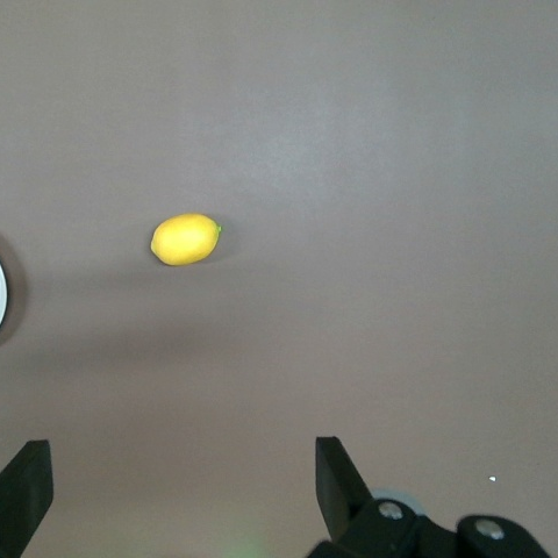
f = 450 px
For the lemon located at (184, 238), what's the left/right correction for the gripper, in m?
Just about 0.022 m left.
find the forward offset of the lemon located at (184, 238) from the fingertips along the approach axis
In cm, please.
40.1 cm.
